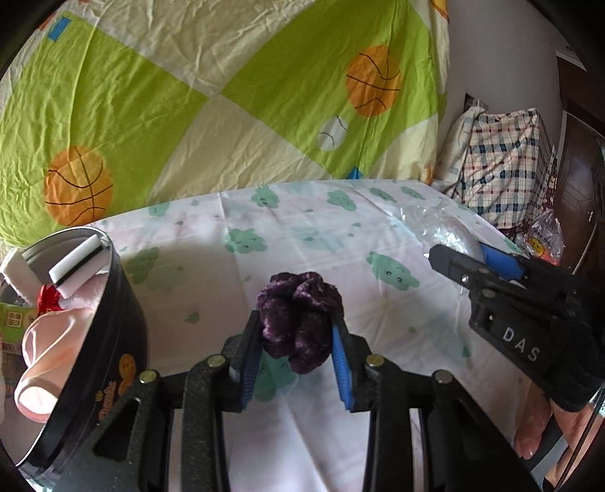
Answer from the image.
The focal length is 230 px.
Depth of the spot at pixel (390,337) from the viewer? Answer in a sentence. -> It's 17.0 centimetres away.
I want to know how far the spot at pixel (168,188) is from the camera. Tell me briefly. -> Somewhere near 33.2 centimetres.
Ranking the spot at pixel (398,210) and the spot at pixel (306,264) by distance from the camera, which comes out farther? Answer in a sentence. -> The spot at pixel (398,210) sits farther back.
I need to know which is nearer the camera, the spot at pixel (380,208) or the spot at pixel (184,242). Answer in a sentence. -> The spot at pixel (184,242) sits closer.
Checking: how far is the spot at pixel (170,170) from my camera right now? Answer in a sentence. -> The spot at pixel (170,170) sits about 31.4 centimetres away.
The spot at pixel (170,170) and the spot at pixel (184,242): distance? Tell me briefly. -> Roughly 15.1 centimetres.
